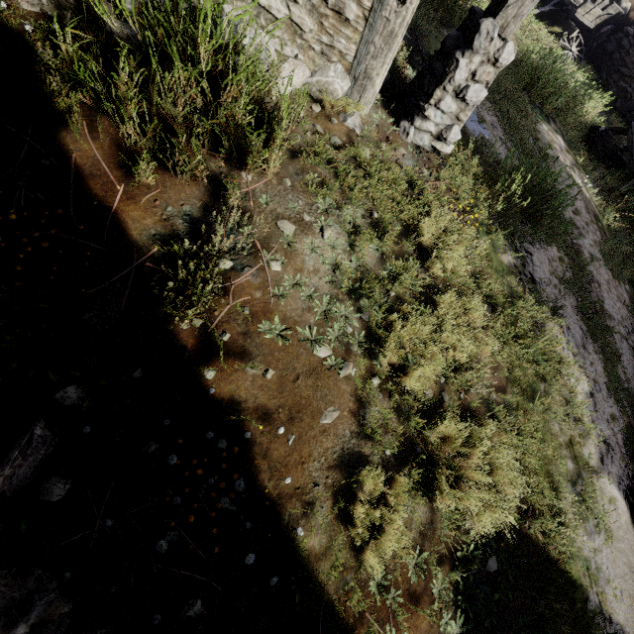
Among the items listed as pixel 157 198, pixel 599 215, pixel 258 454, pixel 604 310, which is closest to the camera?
pixel 258 454

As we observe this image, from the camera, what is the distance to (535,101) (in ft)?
22.1

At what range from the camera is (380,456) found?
95.3 inches

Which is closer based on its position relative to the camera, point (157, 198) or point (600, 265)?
point (157, 198)

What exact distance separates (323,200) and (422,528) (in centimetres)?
288

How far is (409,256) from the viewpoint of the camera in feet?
10.7

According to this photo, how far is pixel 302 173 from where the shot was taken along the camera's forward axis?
308cm

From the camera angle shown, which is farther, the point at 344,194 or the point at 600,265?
the point at 600,265

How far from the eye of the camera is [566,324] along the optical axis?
13.6 ft

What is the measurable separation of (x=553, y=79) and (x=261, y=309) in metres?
8.31

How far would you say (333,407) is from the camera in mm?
2395

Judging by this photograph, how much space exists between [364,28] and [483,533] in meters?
4.63

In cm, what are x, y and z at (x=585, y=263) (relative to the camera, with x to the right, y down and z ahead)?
(444, -89, 524)

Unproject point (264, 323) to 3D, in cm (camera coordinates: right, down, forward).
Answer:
(-39, 5, 235)

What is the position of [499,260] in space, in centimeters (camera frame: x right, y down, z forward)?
(236, -74, 410)

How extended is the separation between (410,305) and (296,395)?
1.53m

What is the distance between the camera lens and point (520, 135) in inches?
214

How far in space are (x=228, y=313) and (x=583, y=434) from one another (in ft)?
13.2

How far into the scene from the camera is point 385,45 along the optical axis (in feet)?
10.6

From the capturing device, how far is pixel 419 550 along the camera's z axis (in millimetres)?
2338

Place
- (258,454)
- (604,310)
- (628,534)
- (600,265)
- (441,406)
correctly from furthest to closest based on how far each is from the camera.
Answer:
(600,265)
(604,310)
(628,534)
(441,406)
(258,454)

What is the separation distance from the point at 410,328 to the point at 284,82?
2.83 m

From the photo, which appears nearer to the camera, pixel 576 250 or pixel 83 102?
pixel 83 102
